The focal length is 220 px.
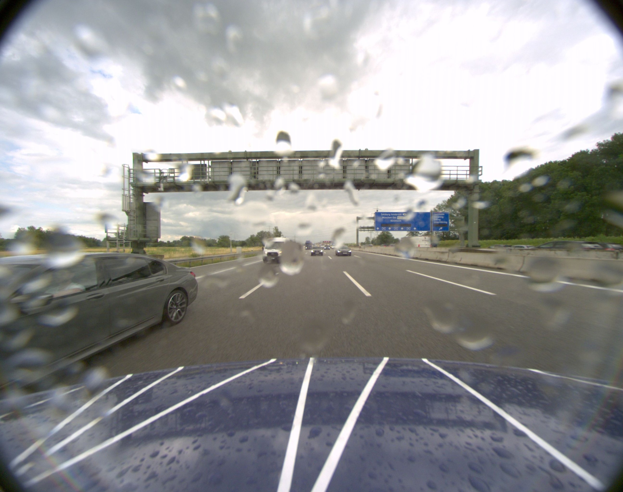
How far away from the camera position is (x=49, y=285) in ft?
8.34

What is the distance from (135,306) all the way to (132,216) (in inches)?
766

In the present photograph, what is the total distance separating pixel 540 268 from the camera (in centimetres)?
973

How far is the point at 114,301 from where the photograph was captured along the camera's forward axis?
3134 mm

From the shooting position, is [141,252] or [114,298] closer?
[114,298]

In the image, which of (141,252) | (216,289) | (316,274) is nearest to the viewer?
(216,289)

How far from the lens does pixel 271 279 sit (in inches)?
434

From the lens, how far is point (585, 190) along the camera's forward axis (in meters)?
62.0

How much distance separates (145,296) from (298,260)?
1978cm

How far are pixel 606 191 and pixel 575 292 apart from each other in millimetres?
88111

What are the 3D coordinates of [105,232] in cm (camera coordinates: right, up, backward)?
(-1549, 117, -1639)

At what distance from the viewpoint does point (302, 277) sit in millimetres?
11294

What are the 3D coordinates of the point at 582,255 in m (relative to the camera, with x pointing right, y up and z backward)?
(14.58, -0.37, -11.81)

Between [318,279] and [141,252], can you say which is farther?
[141,252]

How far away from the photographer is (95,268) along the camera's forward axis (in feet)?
10.4

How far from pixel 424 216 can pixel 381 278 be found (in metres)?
62.5

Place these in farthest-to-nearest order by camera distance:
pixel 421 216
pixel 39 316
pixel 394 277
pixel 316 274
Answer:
pixel 421 216, pixel 316 274, pixel 394 277, pixel 39 316

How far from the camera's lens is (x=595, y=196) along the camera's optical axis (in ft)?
217

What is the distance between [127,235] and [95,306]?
17.4 meters

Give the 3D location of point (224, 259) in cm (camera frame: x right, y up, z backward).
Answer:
(-1098, -135, -2733)

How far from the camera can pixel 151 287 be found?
3873 mm

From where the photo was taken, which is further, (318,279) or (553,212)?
(553,212)

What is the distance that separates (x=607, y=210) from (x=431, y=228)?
46674 mm
